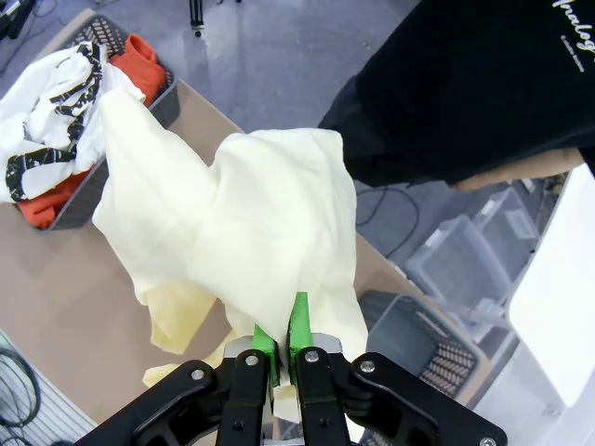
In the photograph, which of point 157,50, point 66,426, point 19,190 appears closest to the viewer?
point 19,190

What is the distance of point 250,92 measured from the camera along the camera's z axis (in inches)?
56.31

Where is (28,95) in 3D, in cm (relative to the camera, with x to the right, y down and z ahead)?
(-39.3, -19.9, 35.0)

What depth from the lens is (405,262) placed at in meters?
1.553

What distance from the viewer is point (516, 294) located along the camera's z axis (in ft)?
2.170

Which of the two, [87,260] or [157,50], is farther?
[157,50]

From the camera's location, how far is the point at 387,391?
87 mm

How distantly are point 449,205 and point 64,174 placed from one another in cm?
165.0

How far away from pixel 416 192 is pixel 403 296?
1216 millimetres

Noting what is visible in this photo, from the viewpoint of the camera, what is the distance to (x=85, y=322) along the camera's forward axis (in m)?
0.492

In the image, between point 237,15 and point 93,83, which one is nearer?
point 93,83

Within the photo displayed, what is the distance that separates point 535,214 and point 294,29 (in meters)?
1.783

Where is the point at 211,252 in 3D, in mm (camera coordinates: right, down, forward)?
(-33, 8, 127)

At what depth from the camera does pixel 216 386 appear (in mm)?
96

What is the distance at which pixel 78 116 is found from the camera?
0.372 metres

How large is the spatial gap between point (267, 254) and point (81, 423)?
832 mm

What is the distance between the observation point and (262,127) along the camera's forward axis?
1439 mm

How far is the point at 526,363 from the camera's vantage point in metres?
1.489

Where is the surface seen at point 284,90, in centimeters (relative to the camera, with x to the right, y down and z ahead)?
(-6.1, -64.5, 146.0)

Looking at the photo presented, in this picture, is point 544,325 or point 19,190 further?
point 544,325

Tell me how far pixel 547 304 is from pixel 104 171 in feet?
3.248

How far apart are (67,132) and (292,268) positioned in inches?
16.17

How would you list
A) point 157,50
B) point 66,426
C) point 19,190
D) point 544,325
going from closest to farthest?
point 19,190, point 66,426, point 544,325, point 157,50
